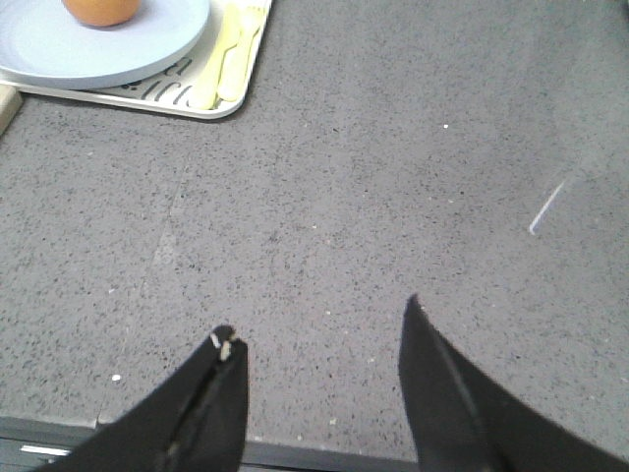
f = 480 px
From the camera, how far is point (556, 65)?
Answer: around 534 millimetres
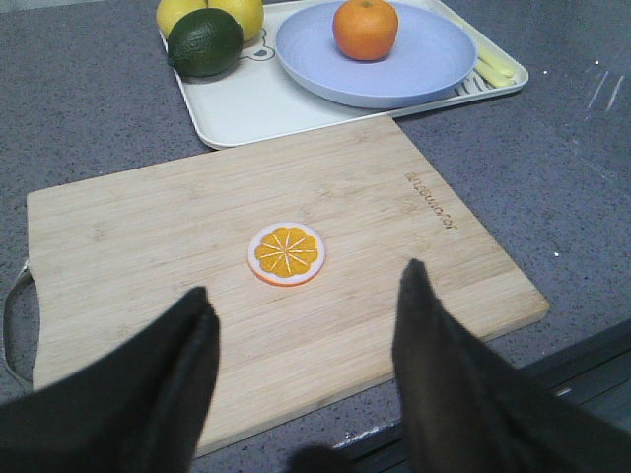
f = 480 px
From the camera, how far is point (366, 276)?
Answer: around 346 millimetres
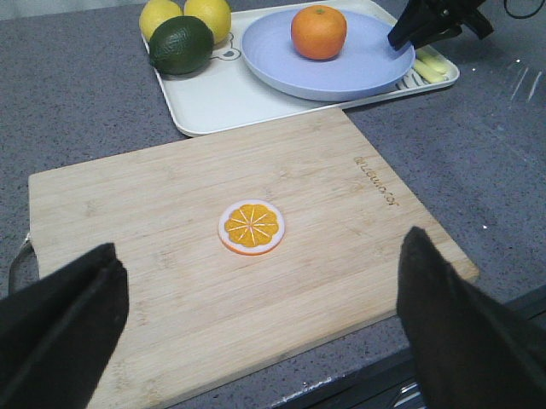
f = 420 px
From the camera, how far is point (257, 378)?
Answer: around 285 millimetres
